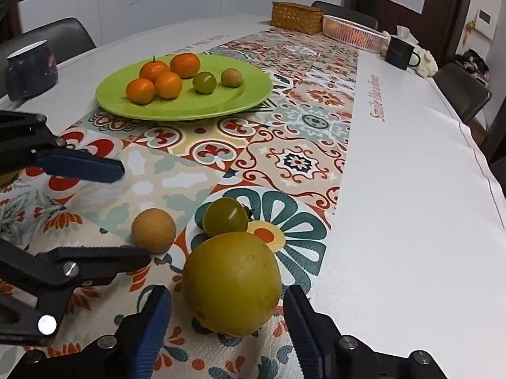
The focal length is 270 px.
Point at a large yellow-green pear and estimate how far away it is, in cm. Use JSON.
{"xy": [233, 283], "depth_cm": 10.7}
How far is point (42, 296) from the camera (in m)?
0.083
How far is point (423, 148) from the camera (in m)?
0.287
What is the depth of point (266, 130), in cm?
26.2
